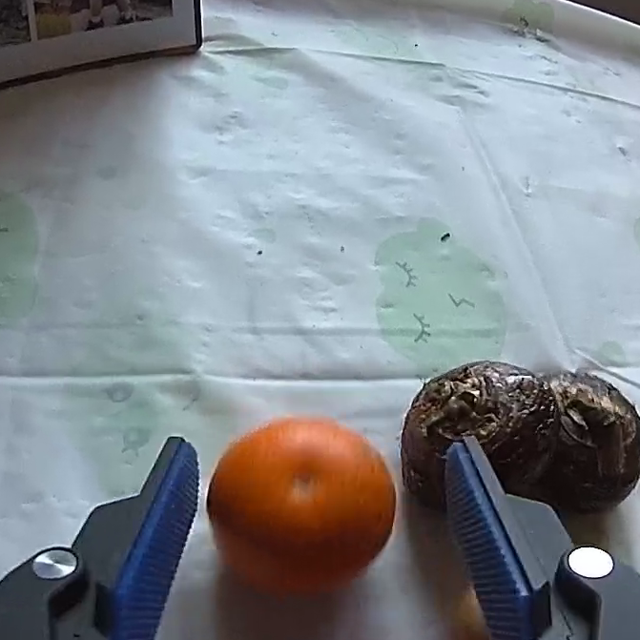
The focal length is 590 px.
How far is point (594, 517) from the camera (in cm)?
14.3
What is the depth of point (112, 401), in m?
0.146
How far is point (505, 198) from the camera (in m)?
0.225
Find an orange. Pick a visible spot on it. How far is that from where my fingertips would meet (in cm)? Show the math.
Where the fingertips would meet: pixel (316, 457), depth ≈ 13.1 cm
Orange: pixel (299, 495), depth ≈ 10.4 cm
Forward = object depth - fingertip depth = 10.4 - 13.1 = -2.7 cm
Right of the fingertips ≈ -0.3 cm
Down from the fingertips ≈ 0.0 cm
Distance = sqrt(forward^2 + right^2 + down^2) = sqrt((-2.7)^2 + (-0.3)^2 + 0.0^2) = 2.7 cm
